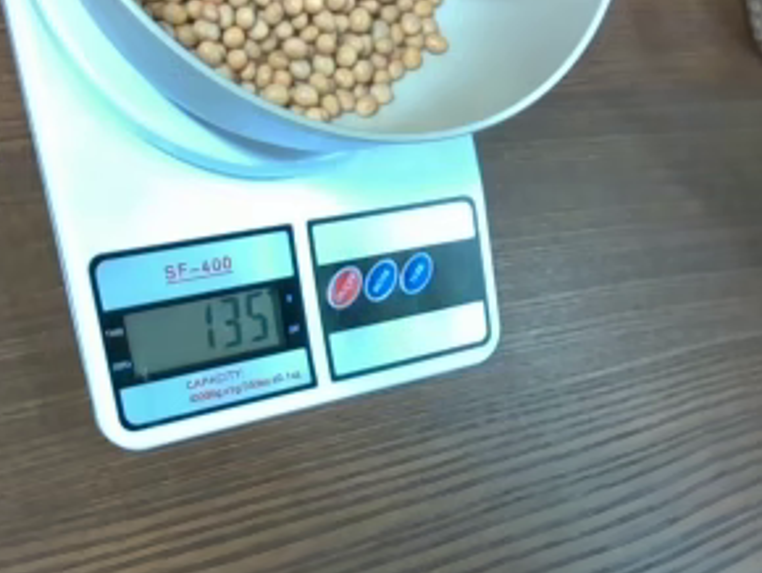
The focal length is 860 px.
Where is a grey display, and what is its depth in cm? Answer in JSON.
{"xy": [198, 332], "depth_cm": 27.3}
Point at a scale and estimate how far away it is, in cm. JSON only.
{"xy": [279, 269], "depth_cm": 28.2}
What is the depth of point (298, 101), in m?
0.253
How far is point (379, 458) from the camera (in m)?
0.319
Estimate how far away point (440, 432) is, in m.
0.330
